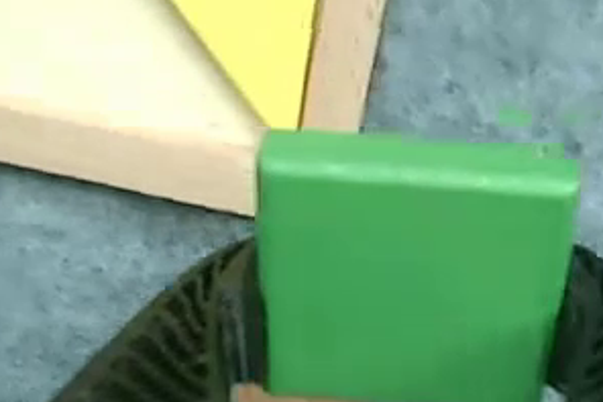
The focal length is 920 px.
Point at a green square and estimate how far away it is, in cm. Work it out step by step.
Pixel: (412, 266)
Opposite edges: (258, 263), (565, 282)
Size in pixels = √((565 - 258)² + (282 - 263)²) = 308 px
Physical size ≈ 3.7 cm
Depth = focal length × physical size / size in pixels = 920 × 3.7 / 308 = 11.1 cm
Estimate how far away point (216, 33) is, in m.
0.15
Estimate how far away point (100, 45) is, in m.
0.16
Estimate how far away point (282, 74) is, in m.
0.15
